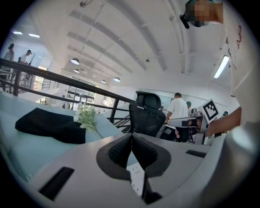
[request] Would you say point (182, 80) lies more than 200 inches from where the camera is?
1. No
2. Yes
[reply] 1
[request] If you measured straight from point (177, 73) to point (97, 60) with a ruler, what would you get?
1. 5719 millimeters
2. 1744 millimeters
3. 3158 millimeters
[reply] 1
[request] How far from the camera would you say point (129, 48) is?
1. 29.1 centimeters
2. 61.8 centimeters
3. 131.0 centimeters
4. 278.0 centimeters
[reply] 4
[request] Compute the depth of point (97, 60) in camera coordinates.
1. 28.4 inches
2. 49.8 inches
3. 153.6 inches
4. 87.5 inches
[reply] 3
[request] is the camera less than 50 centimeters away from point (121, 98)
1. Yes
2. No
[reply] 2
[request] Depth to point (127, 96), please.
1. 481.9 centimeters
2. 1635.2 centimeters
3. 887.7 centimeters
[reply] 1
